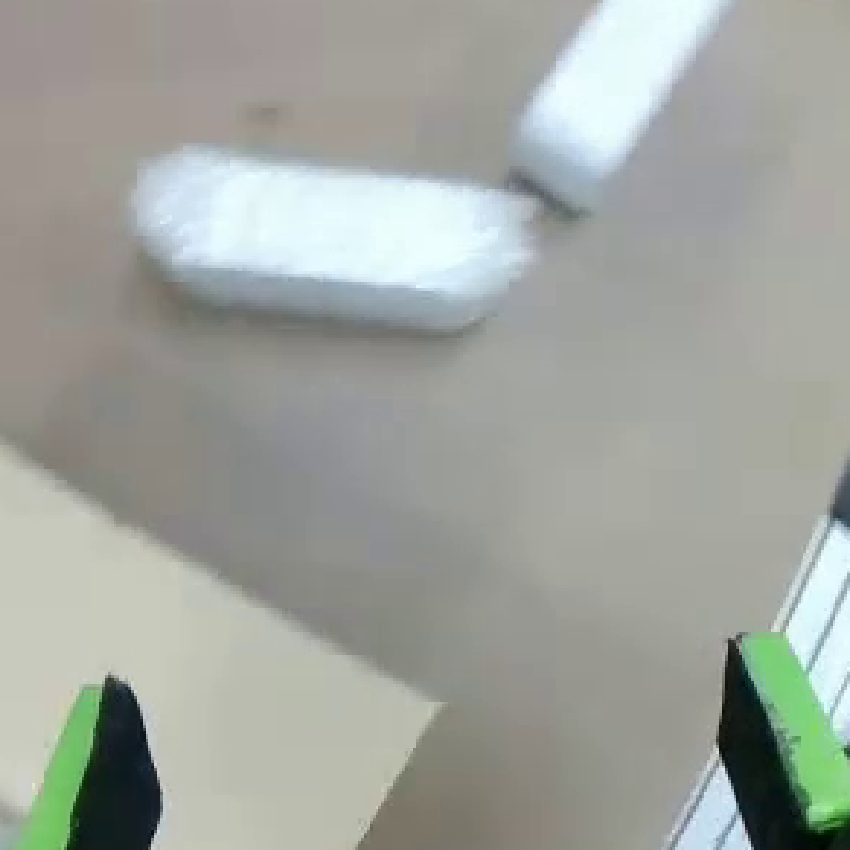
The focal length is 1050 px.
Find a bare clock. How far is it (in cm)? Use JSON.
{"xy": [627, 74], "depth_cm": 47.2}
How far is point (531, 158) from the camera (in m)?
0.499
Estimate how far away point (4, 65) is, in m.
0.546
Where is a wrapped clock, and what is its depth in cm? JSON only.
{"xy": [330, 243], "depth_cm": 45.0}
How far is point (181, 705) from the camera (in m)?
0.382
